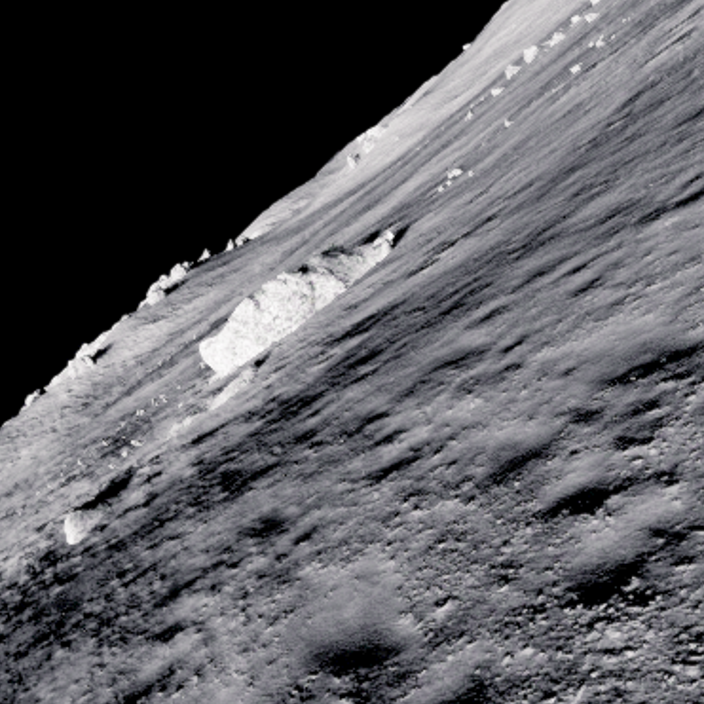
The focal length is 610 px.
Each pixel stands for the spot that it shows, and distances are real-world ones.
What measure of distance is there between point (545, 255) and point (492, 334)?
111 inches

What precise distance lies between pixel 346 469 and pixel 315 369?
7717mm

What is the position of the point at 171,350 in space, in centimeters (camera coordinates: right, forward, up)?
(-1919, 6387, 3)

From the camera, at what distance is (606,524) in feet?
15.6

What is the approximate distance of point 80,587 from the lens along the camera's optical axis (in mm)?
12709

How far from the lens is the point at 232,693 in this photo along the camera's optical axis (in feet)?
19.2

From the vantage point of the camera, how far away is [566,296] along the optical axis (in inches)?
368

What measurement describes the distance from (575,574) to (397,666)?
1.62m

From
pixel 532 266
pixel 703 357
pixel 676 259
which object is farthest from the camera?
pixel 532 266

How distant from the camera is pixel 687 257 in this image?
25.9 feet

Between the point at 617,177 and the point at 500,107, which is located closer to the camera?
the point at 617,177

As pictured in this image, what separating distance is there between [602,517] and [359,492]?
12.5 feet

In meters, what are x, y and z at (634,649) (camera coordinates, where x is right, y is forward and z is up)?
(1.72, 3.63, -1.83)

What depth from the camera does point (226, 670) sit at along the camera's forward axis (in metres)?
6.28

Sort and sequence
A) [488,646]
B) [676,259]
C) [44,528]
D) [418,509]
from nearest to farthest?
[488,646] → [418,509] → [676,259] → [44,528]

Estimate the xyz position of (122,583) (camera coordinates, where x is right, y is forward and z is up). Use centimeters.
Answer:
(-439, 1108, -443)

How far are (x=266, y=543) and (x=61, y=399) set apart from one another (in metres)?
78.5

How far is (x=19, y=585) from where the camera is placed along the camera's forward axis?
58.0ft

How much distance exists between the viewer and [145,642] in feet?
26.8

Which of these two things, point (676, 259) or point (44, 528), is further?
point (44, 528)

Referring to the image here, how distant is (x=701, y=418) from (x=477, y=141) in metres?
37.0

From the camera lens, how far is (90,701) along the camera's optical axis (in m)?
7.62

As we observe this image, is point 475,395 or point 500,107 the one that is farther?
point 500,107
